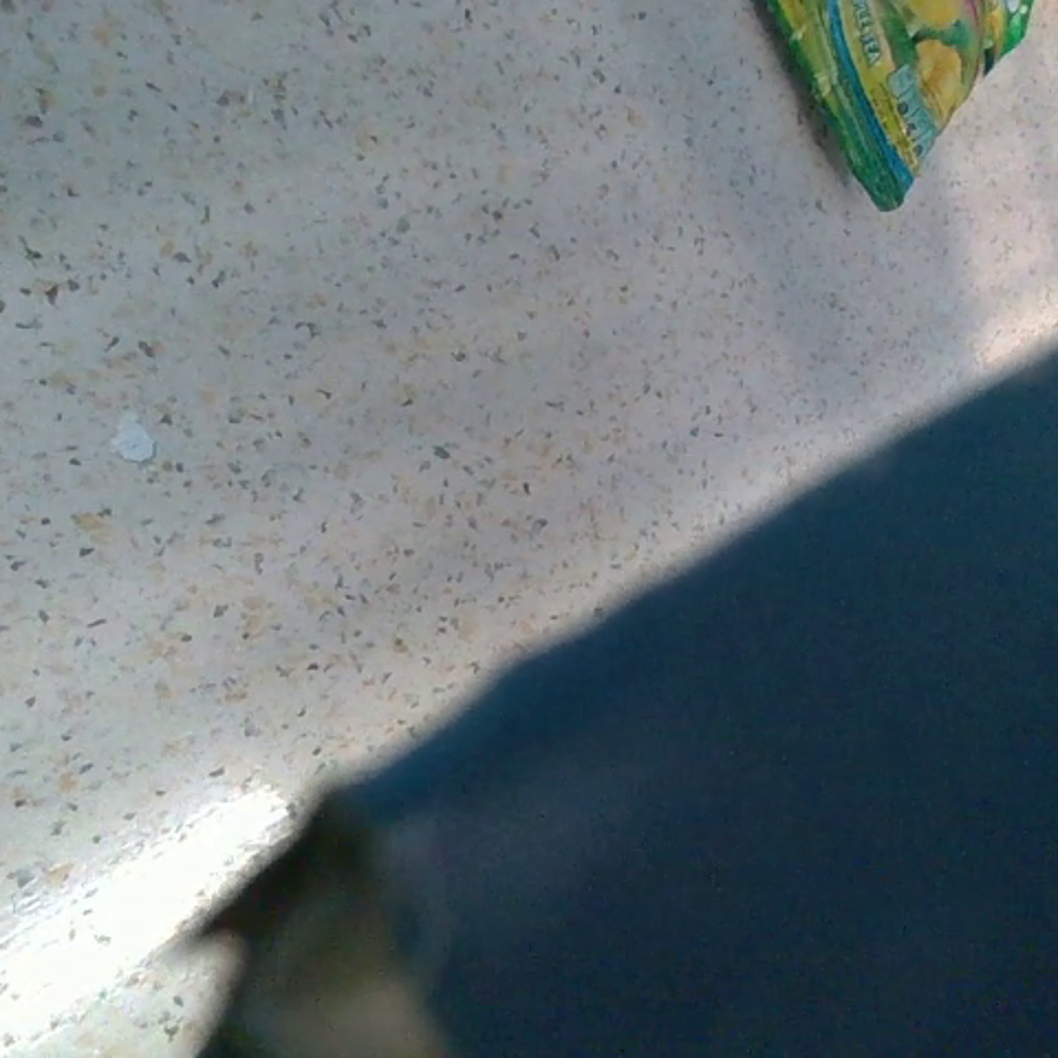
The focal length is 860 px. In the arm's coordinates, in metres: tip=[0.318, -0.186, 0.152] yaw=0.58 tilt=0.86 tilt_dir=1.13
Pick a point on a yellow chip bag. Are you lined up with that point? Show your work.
Yellow chip bag: at (893, 67)
Where the gripper would land, going straight down: (222, 648)
Gap right in the picture: about 0.220 m
Gap up in the picture: about 0.187 m
Picture right, in the arm's axes = (cos(yaw), sin(yaw)) = (cos(0.58), sin(0.58)) = (0.836, 0.548)
Picture up, in the arm's axes = (-sin(yaw), cos(yaw)) = (-0.548, 0.836)
Move = gap right * picture right + gap up * picture up = 0.220 * (0.836, 0.548) + 0.187 * (-0.548, 0.836) = (0.081, 0.277) m
New position = tip + move = (0.318, -0.186) + (0.081, 0.277) = (0.399, 0.091) m
Distance to move = sqrt(0.081^2 + 0.277^2) = 0.289 m
Lined up (within 0.02 m)? 0.289 >= 0.02, so no
